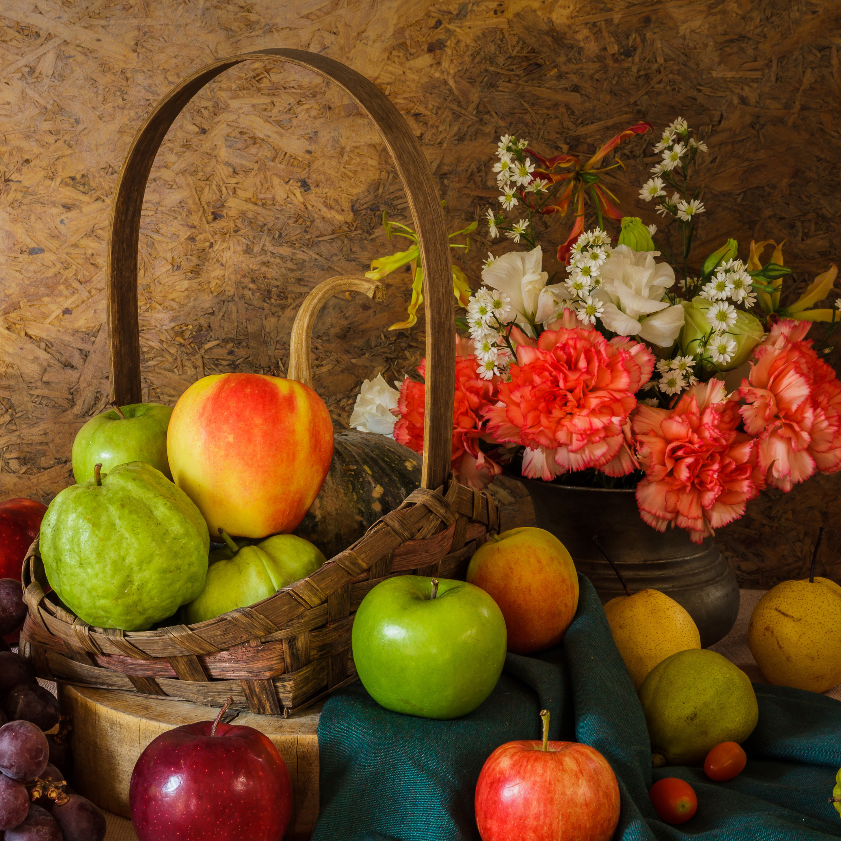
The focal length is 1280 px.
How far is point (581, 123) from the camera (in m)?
0.91
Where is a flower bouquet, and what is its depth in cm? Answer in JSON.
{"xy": [640, 347], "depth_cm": 70.5}
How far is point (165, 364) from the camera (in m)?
0.94
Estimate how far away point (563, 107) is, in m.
0.91
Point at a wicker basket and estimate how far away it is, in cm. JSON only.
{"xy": [321, 602], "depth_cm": 59.3}
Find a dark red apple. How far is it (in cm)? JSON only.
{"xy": [210, 804], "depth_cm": 53.0}
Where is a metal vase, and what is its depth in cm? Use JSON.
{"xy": [639, 552], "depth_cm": 77.6}
